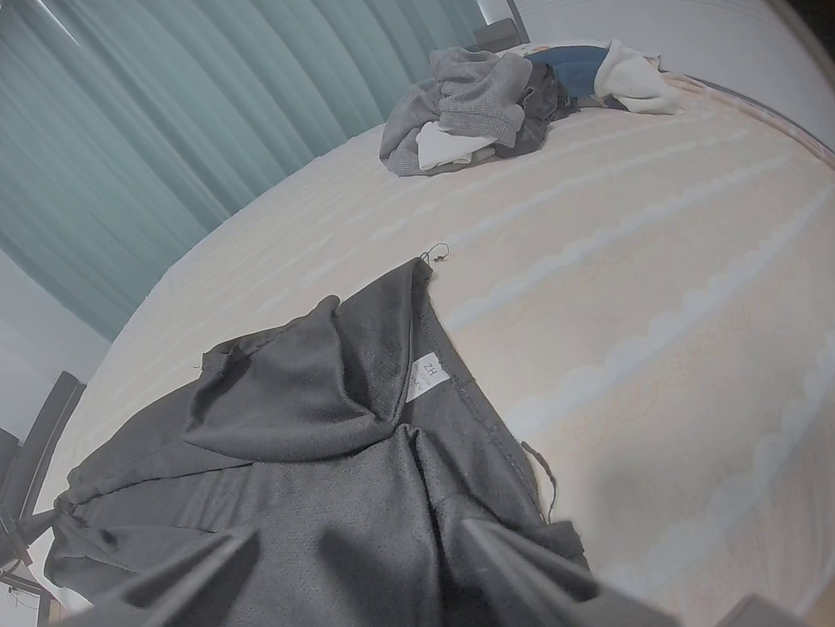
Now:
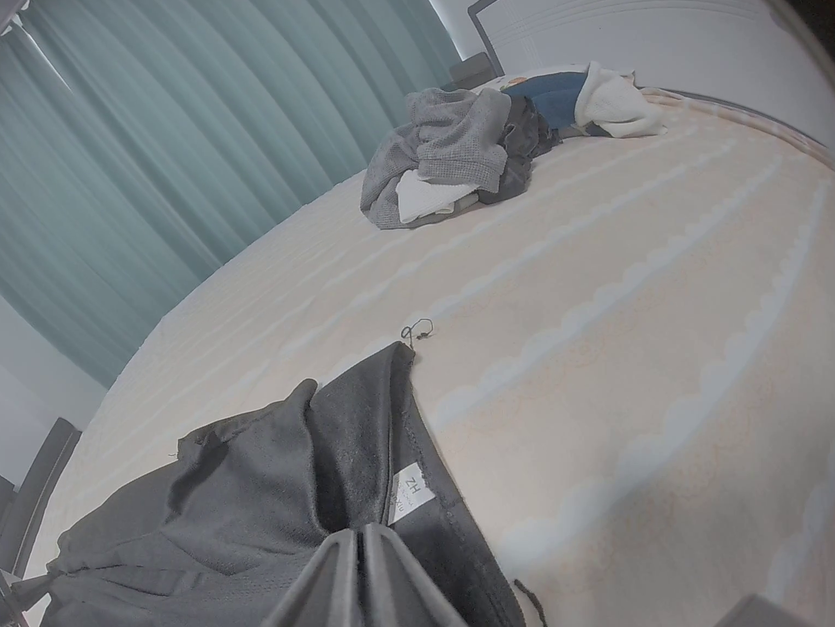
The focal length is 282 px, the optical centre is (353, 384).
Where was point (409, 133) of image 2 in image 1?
[431, 88]
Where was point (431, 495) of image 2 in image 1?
[446, 377]
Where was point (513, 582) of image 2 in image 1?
[521, 443]
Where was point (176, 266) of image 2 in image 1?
[185, 219]
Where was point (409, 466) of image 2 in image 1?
[427, 355]
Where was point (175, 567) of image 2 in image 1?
[196, 468]
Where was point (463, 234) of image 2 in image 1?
[479, 182]
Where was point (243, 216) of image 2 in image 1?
[255, 170]
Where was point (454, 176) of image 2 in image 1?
[473, 129]
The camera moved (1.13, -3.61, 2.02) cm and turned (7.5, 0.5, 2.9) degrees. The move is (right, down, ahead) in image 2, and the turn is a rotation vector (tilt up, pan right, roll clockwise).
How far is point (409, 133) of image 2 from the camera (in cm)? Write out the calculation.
Same point in image 1: (431, 88)
Lens distortion: too large to triangulate
Estimated depth ≈ 30.2 cm
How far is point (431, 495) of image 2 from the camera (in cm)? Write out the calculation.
Same point in image 1: (446, 377)
Lens distortion: small
Without the rotation = (446, 377) rotated by (-7.5, -0.5, -2.9) degrees = (444, 409)
Parallax in y = 409 - 495 = -86 px
Pixels from centre = 409 - 384 = 25 px
Depth = (focal length × move down - pixels from centre × move ahead) / parallax = (282 × (-3.61) - 25 × 2.02) / (-86) = (-1018.02 - 50.5) / (-86) = -1068.52 / (-86) = 12.4 cm
